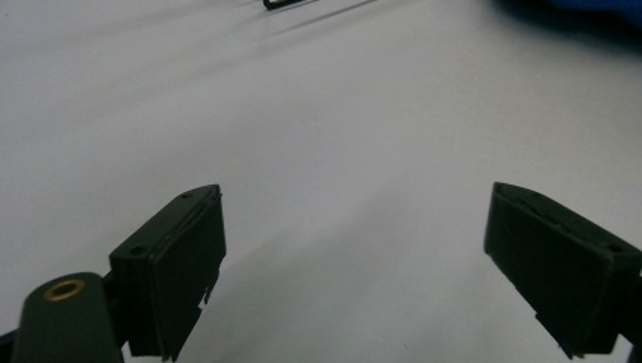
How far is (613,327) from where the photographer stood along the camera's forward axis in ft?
0.199

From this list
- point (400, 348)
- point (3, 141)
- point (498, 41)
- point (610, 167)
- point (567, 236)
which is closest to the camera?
point (567, 236)

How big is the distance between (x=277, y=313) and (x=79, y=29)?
0.199 metres

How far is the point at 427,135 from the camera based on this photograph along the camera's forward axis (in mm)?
176

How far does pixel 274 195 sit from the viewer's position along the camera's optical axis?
0.472ft

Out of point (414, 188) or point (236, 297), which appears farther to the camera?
point (414, 188)

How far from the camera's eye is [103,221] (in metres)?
0.128

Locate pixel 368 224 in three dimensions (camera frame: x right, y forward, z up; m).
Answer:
(0.020, 0.141, -0.018)

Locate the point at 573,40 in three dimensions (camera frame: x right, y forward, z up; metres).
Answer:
(0.194, 0.252, 0.110)

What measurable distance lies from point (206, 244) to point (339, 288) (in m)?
0.060

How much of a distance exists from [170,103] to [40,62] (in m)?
0.075

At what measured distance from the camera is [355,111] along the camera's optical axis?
0.589 feet

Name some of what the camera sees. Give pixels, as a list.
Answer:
- blue cloth [598,8]

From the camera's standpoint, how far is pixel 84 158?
143 millimetres

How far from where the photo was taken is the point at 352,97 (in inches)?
7.30

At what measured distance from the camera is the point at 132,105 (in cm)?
16.3

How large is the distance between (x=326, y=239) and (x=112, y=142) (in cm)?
10.7

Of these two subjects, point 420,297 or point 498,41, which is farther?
point 498,41
